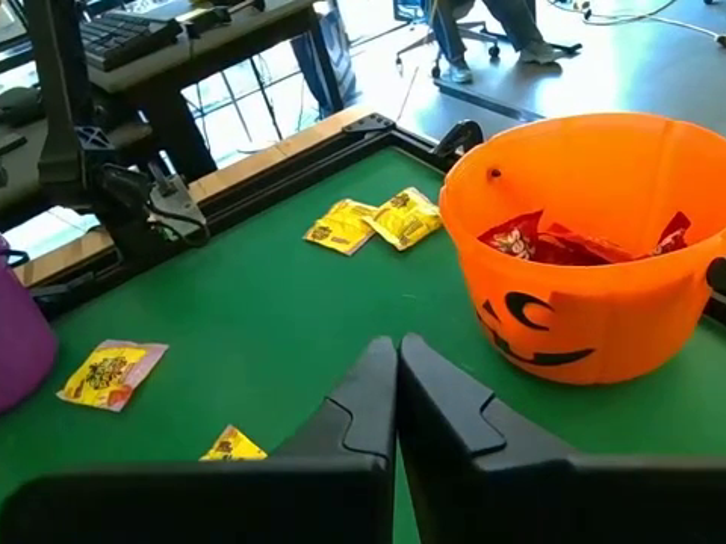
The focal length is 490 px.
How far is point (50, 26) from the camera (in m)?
0.495
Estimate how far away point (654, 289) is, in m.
0.254
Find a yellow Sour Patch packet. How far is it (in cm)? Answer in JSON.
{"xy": [227, 446], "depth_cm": 38.2}
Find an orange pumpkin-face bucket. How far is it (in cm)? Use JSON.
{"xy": [587, 324], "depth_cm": 28.1}
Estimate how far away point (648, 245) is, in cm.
37.3
